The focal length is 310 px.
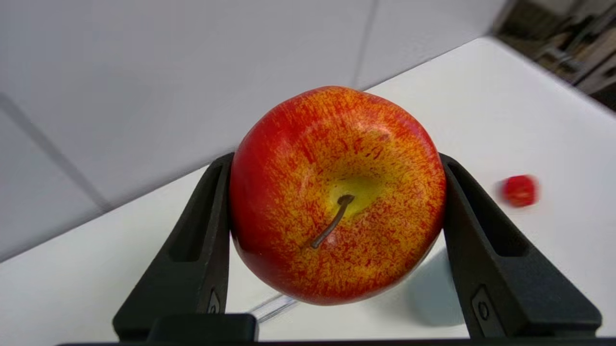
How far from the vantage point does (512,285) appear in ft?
0.223

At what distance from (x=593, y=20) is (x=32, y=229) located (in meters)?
2.160

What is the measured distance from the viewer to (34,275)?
1.118ft

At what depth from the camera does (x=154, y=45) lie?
0.937ft

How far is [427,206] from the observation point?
3.65 inches

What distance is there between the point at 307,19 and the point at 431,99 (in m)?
0.310

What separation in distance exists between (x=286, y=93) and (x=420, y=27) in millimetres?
281

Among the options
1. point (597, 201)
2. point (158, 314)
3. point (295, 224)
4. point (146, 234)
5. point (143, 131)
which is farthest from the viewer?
point (597, 201)

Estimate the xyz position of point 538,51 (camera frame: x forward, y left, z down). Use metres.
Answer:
(1.419, -1.041, -0.583)

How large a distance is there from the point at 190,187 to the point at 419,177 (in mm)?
387

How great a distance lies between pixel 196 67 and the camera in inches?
13.00

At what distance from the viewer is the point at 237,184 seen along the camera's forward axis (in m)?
0.093

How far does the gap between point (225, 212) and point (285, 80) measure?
1.213 ft

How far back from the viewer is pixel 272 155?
0.087 metres

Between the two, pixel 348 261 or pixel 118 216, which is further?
pixel 118 216

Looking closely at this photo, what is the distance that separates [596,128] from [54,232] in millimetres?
880

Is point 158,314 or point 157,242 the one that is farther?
point 157,242

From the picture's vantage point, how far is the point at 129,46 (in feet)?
0.896

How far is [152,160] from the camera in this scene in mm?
388

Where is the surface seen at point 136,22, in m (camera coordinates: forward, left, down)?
(0.263, 0.151, -0.133)

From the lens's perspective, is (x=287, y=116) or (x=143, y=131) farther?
(x=143, y=131)

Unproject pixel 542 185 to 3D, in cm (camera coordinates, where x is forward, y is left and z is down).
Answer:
(48.4, -36.1, 1.3)

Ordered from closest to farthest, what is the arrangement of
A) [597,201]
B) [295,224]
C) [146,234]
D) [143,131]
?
[295,224] → [143,131] → [146,234] → [597,201]
